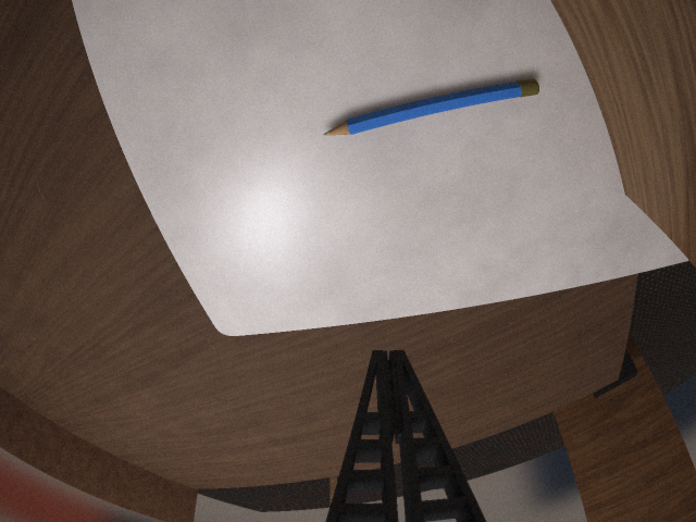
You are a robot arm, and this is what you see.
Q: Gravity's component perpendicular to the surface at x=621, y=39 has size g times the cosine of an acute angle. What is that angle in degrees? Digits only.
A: 90
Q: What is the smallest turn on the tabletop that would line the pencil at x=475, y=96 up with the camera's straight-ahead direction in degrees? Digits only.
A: 76
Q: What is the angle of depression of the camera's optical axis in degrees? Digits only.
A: 50
